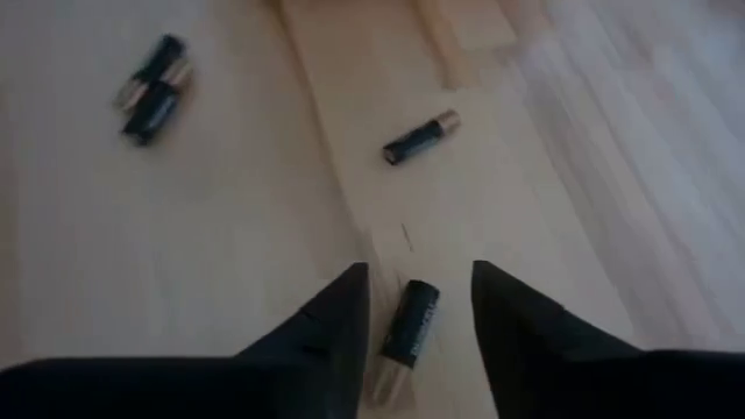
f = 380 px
the black-and-copper battery at (x=444, y=123) relative to the jaws, all three axes please Answer: Go 2.3 centimetres right, 3.1 centimetres up and 9.5 centimetres forward.
